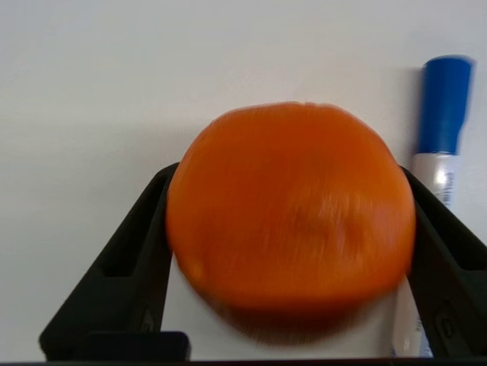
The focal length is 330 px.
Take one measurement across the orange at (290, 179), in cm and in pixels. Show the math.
Actual size ≈ 5.6 cm
Endpoints: (290, 102), (290, 319)
Apparent size = 319 − 102 = 217 px
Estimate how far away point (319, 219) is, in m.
0.07
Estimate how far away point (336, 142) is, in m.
0.08
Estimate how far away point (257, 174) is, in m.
0.08
